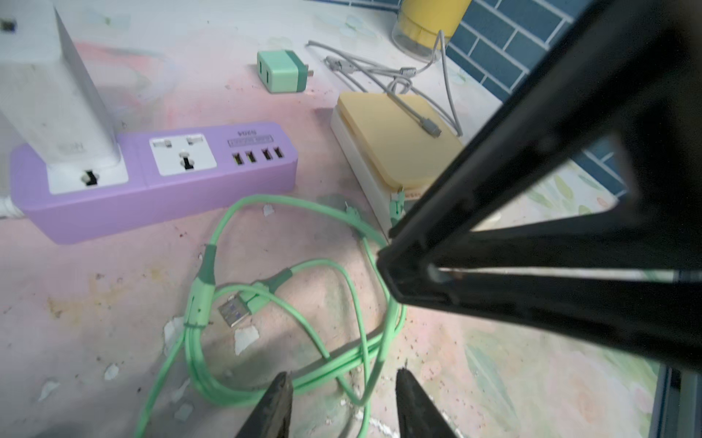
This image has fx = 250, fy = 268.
Q1. To line the green adapter up vertically with the white charger block at <52, 105> in the picture, must the green adapter slide to the left?
A1. yes

Q2. If the aim is to nudge the purple power strip so it ends up nearer the green adapter, should the gripper contact the purple power strip on its left or right side from the camera's perspective?
A2. left

Q3. Is nudging the white charger block at <52, 105> to the right in the camera frame the way to close the gap between it and the gripper?
A3. yes

Q4. Suppose you list the objects from nearest to farthest relative to the camera. Is the purple power strip listed earlier than the green adapter?
A4. yes

Q5. Which is safer from a crop that removes the top part of the photo, the purple power strip or the green adapter?
A5. the purple power strip

